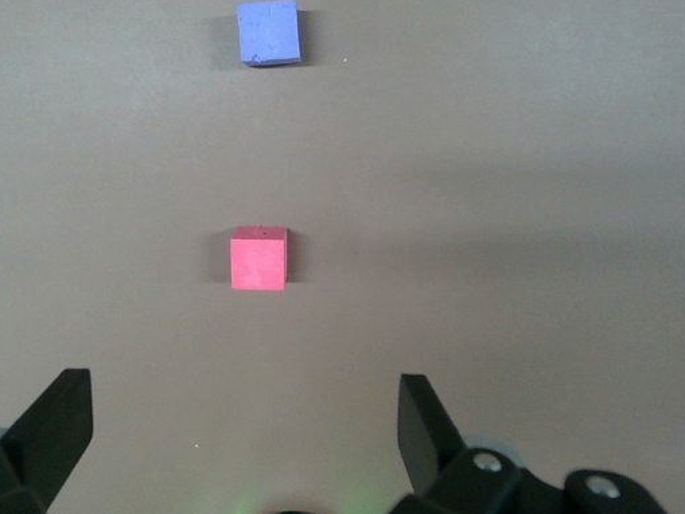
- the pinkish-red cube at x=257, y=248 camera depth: 57.9cm
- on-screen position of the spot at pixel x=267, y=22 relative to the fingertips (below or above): above
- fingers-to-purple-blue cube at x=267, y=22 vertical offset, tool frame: 21.6cm up
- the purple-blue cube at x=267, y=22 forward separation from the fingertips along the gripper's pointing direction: 38.6cm
